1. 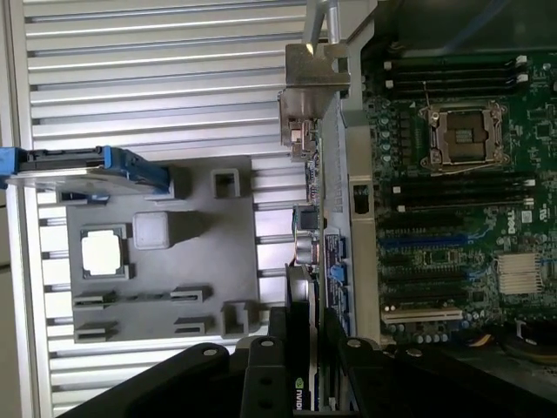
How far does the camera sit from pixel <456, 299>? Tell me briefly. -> From the lens, pixel <456, 299> is about 38.4 centimeters away.
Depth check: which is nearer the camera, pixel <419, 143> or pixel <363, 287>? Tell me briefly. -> From the camera's viewpoint, the closer of pixel <419, 143> and pixel <363, 287> is pixel <363, 287>.
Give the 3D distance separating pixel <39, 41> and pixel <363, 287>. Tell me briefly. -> The segment joining pixel <39, 41> and pixel <363, 287> has a length of 45.9 centimeters.
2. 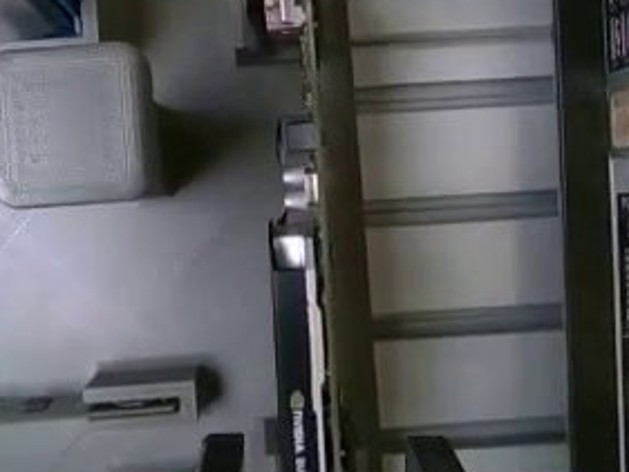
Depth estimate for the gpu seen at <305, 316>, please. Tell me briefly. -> The gpu seen at <305, 316> is at a depth of 22.5 centimeters.
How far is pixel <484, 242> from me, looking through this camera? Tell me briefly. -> In camera coordinates, pixel <484, 242> has a depth of 30.8 centimeters.
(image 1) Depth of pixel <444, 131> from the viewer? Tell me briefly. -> Pixel <444, 131> is at a depth of 37.9 centimeters.
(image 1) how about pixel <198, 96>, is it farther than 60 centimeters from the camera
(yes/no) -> no
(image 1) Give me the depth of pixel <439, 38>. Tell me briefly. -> Pixel <439, 38> is at a depth of 35.1 centimeters.
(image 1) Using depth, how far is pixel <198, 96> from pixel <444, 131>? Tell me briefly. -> Pixel <198, 96> and pixel <444, 131> are 28.3 centimeters apart.
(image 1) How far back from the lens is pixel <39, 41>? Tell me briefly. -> The distance between the lens and pixel <39, 41> is 40.4 centimeters.
